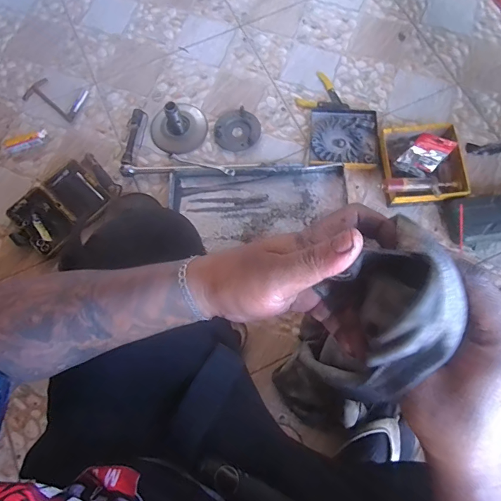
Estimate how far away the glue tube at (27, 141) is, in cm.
92.7
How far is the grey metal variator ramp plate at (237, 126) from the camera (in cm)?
93.2
